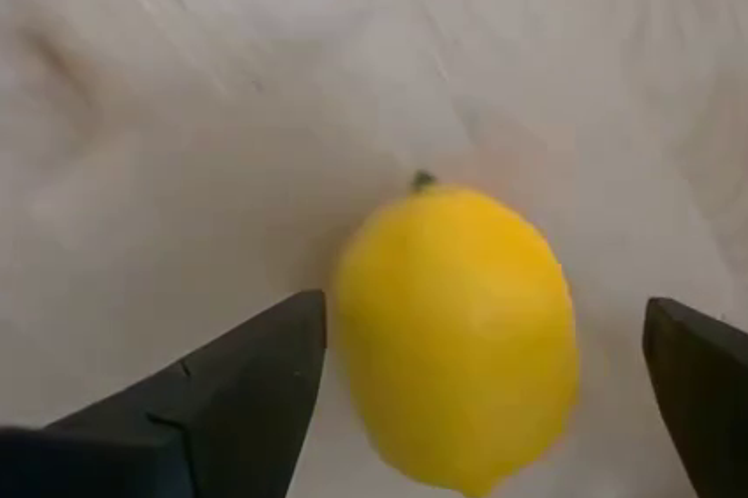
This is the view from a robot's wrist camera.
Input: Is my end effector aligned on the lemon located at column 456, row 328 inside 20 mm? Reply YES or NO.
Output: YES
